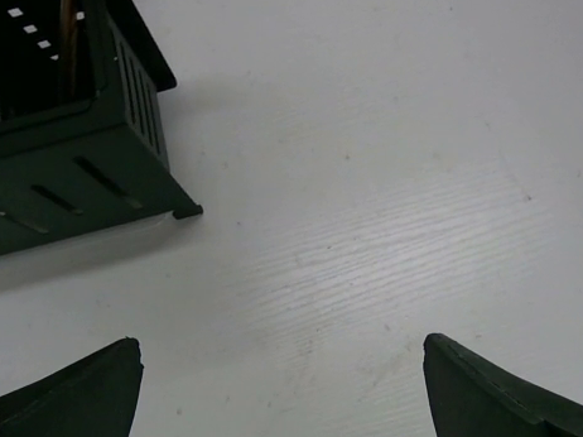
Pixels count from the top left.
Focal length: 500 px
Check whether the black container at (34, 147) sits less than 40 cm away from the jaw tips. Reply YES or NO. -> YES
